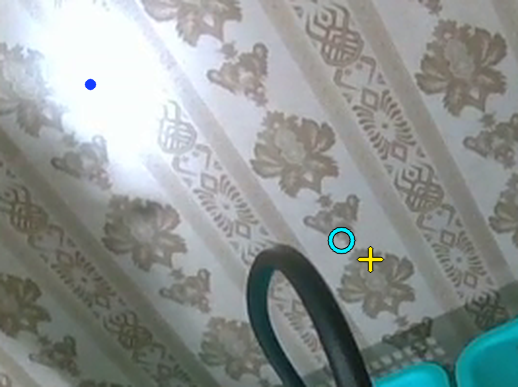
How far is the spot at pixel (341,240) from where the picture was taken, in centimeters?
Depth: 62 cm.
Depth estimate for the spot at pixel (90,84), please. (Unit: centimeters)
Somewhere near 58 cm.
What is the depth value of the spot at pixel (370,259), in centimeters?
Looks like 62 cm.
